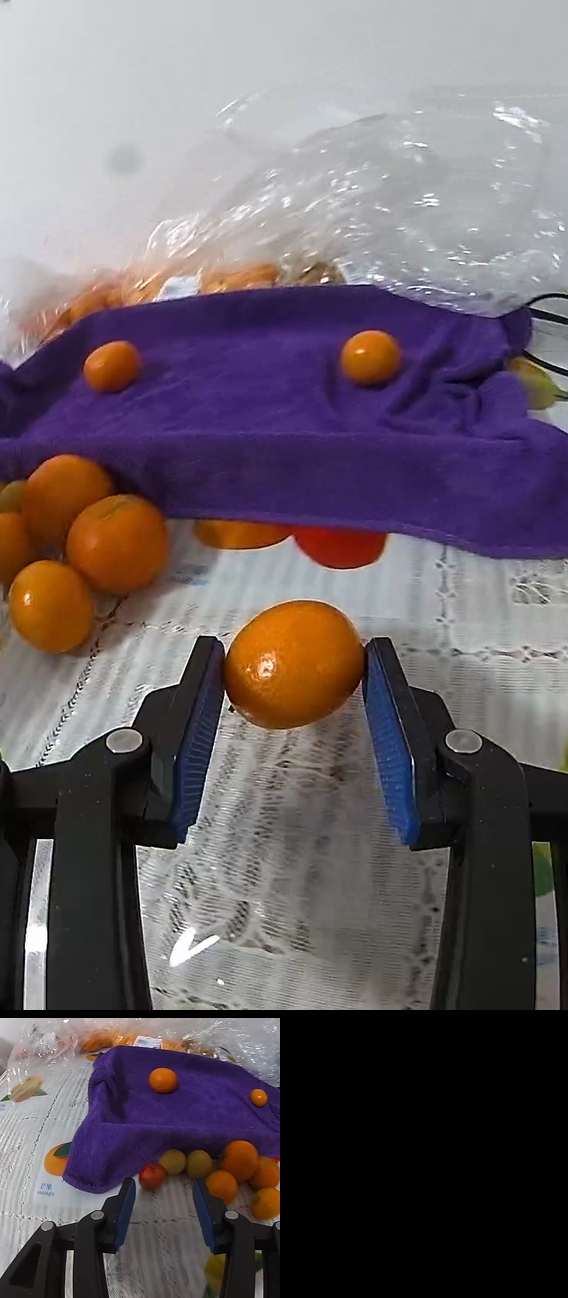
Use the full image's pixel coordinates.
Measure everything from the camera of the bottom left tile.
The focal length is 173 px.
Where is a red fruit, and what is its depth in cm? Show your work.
Location: (152, 1176)
Edge pixels: (143, 1188), (159, 1165)
Size in pixels = sqrt((159 - 143)**2 + (1188 - 1165)**2) = 28 px
Actual size ~ 2.4 cm
Depth = focal length * actual size / size in pixels = 173 * 2.4 / 28 = 14.8 cm
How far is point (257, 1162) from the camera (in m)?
0.155
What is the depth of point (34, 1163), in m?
0.135
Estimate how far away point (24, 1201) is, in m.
0.108
